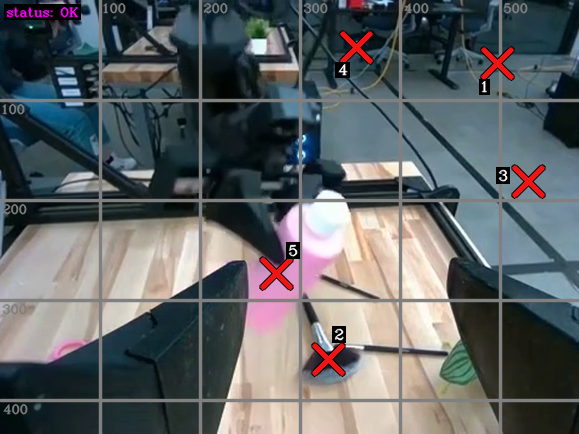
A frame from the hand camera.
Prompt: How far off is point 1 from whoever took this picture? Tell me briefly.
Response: About 5.00 m from the camera.

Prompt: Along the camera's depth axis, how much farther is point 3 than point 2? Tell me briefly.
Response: Around 2.10 m, I think.

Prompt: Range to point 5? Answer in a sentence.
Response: Point 5 sits about 0.33 m away.

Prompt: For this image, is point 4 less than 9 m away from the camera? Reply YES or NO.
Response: YES

